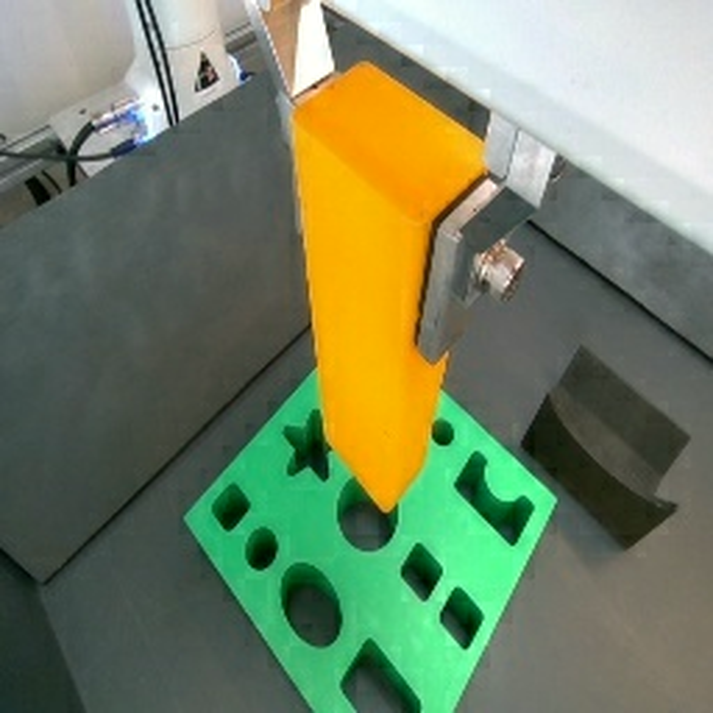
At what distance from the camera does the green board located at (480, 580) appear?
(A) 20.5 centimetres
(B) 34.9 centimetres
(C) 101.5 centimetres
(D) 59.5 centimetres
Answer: B
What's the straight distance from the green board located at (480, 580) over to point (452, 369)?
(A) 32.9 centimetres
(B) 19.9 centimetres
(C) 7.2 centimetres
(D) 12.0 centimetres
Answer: B
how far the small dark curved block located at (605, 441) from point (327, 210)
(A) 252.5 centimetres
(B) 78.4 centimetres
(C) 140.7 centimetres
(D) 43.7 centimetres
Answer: D
